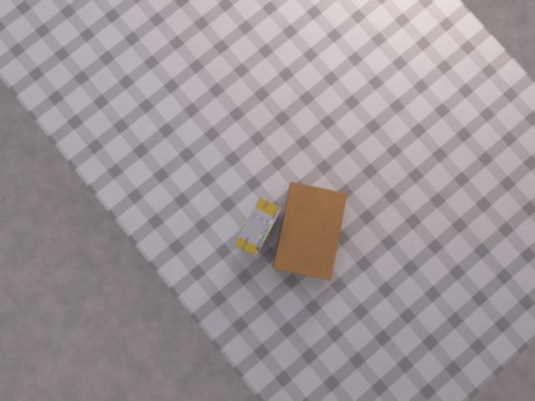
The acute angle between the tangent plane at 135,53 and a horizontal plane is 0°.
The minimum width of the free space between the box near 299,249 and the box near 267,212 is 0.8 cm.
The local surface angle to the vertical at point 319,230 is 90°.
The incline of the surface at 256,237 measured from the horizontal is 0°.
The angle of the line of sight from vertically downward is 5°.
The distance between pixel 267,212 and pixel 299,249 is 9.7 cm.
